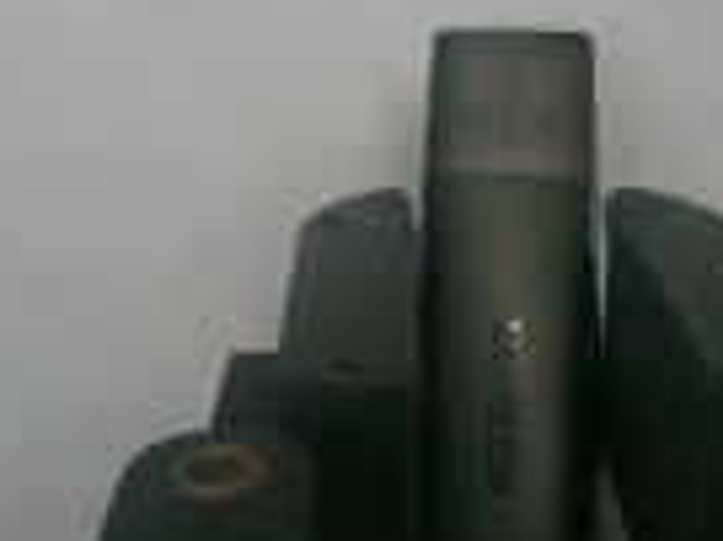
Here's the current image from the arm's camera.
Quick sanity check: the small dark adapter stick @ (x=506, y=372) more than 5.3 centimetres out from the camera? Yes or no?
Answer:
yes
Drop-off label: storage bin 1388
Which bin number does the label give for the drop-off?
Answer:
Bin 1388
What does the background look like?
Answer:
A plain, pale grey surface
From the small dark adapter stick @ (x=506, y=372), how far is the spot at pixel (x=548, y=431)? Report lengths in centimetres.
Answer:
0.6 centimetres
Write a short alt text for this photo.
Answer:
A robot gripper's dark jaws on either side of a small dark stick with a clear cap, against a pale background.
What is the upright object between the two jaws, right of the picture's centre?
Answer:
It is a dark grey USB stick or adapter with a see-through cap over its plug.
